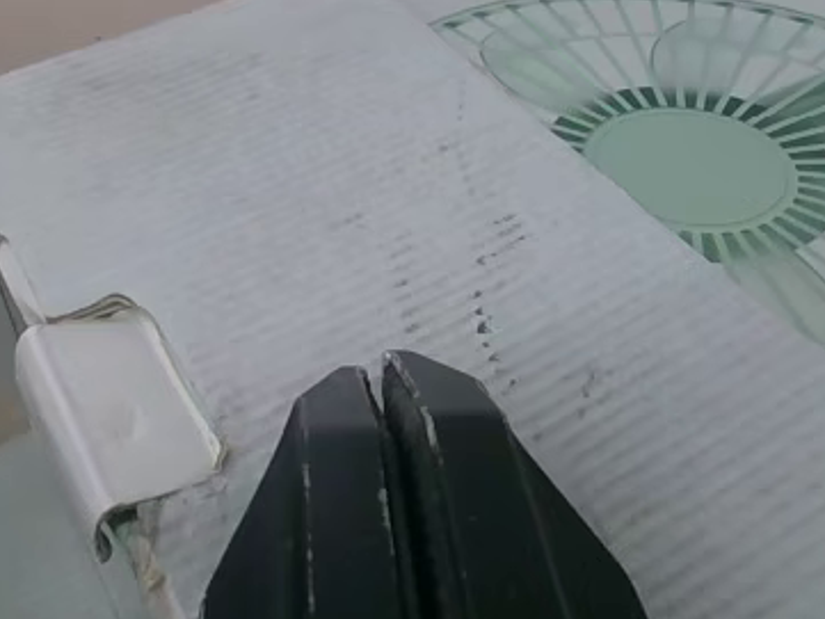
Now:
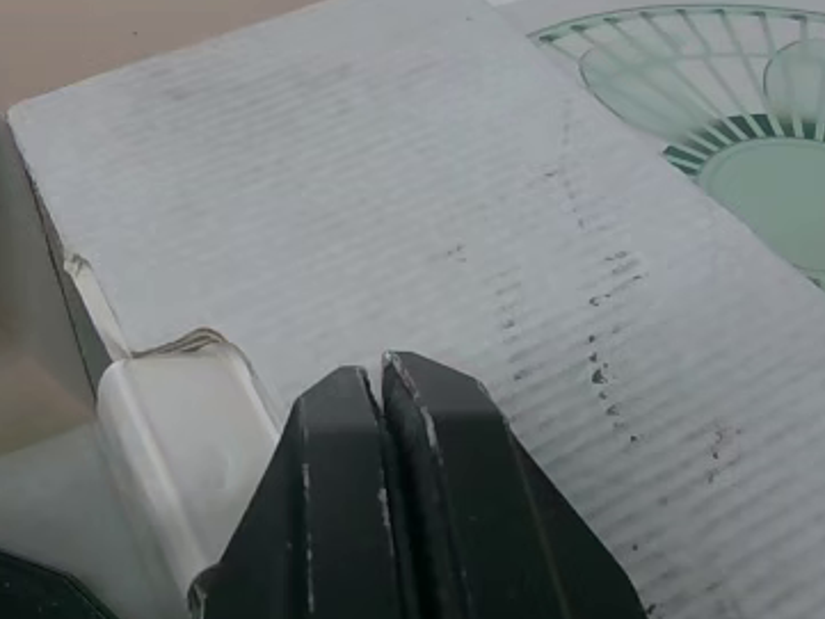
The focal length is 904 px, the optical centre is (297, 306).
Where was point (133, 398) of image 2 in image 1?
[46, 359]
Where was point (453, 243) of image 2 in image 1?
[352, 212]
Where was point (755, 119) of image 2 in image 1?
[641, 92]
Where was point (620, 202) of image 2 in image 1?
[510, 170]
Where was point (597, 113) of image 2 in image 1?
[493, 90]
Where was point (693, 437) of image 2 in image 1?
[565, 377]
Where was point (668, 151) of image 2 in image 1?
[558, 122]
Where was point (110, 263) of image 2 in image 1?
[28, 238]
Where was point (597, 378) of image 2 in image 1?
[482, 328]
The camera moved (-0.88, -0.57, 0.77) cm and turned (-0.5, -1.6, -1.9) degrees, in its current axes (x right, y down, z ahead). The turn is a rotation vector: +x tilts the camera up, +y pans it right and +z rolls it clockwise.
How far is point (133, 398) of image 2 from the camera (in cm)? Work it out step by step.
In image 1: (46, 359)
Lens distortion: small
With the camera's turn undone = (46, 359) rotated by (0.5, 1.6, 1.9) degrees = (72, 343)
Shift in x = 72 - 133 = -61 px
Pixels from centre = 72 - 297 = -225 px
Depth = (focal length * move right - pixels from centre * move ahead) / shift = (904 * (-0.88) - (-225) * 0.77) / (-61) = (-795.52 - (-173.25)) / (-61) = -622.27 / (-61) = 10.2 cm
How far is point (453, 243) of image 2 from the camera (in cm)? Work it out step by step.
In image 1: (352, 212)
Lens distortion: small
With the camera's turn undone = (352, 212) rotated by (0.5, 1.6, 1.9) degrees = (381, 206)
Shift in x = 381 - 453 = -72 px
Pixels from centre = 381 - 297 = 84 px
Depth = (focal length * move right - pixels from centre * move ahead) / shift = (904 * (-0.88) - 84 * 0.77) / (-72) = (-795.52 - 64.68) / (-72) = -860.2 / (-72) = 11.9 cm
